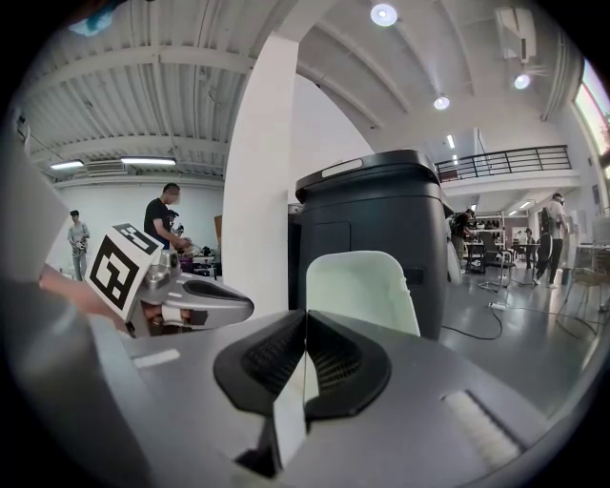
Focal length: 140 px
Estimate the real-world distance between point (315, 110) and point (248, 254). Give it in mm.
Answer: Best guess: 2362 mm.
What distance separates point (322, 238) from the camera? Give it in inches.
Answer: Looks like 19.7 in.
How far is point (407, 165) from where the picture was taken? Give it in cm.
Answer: 29.5 cm, roughly.
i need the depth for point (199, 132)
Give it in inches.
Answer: Estimated at 69.1 in.
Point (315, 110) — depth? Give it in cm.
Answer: I'd say 170.5 cm.
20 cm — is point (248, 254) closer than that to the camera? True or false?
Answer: False.
